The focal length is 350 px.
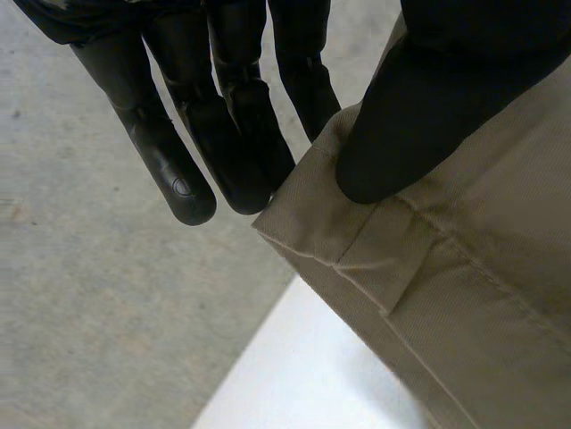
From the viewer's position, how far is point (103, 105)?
0.539m

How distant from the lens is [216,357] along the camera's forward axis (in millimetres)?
573

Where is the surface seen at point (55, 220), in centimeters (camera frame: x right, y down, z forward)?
(-34.3, 0.4, 51.6)

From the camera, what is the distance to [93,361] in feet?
1.719

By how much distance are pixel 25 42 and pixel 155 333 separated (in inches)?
18.78

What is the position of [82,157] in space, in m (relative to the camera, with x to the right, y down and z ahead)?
(-0.310, -0.091, 0.528)

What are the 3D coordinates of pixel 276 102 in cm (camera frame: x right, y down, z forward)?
(-1.8, -20.2, 61.5)

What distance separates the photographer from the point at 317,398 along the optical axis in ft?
1.115

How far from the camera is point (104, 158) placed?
53.7cm

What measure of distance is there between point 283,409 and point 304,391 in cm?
3.3

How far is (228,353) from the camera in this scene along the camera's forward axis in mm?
578

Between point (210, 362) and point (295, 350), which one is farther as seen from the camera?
point (210, 362)

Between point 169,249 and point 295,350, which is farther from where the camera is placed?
point 169,249

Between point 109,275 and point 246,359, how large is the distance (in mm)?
249

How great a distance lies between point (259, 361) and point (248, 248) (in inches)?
7.15

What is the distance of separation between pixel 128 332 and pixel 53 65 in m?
0.419

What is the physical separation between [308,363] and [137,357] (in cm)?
29.9

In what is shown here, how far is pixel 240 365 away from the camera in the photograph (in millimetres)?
555

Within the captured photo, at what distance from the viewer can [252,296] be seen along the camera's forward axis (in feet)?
1.944

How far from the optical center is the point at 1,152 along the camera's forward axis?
0.500m
